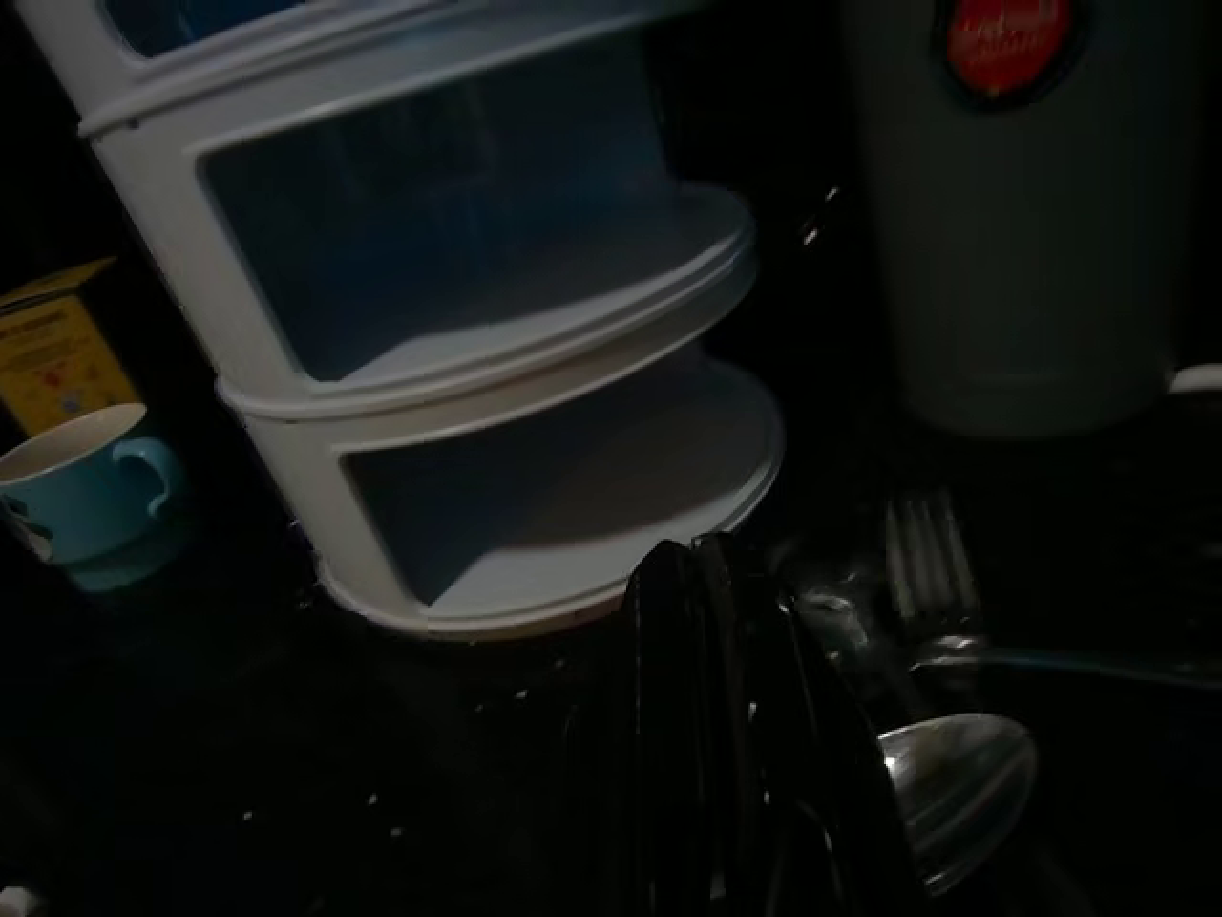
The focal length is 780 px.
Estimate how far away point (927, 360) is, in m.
0.335
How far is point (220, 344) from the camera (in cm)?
26.3
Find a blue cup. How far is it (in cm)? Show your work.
Pixel: (96, 497)
Endpoints: (24, 540), (181, 461)
Apparent size = √((181 - 24)² + (540 - 461)²) = 176 px
Actual size ≈ 8.8 cm
Depth = focal length · actual size / apparent size = 780 · 8.8 / 176 = 39.0 cm
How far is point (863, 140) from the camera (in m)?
0.308
